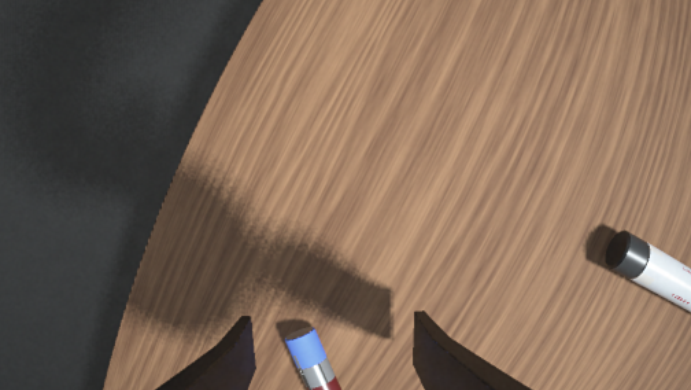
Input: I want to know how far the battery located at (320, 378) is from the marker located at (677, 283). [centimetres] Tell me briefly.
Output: I get 16.4 cm.
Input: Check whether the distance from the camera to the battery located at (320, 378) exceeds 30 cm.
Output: No
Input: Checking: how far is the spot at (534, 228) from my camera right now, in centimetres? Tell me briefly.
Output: Roughly 14.5 cm from the viewpoint.
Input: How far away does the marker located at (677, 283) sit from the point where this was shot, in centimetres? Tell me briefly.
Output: 11.5 cm or so.
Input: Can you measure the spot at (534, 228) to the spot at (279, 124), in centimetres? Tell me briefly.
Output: Straight line: 12.1 cm.
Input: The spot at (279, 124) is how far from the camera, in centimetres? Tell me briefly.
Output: The camera is 16.5 cm from the spot at (279, 124).
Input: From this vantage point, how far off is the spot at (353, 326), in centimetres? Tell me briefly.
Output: Roughly 15.9 cm.
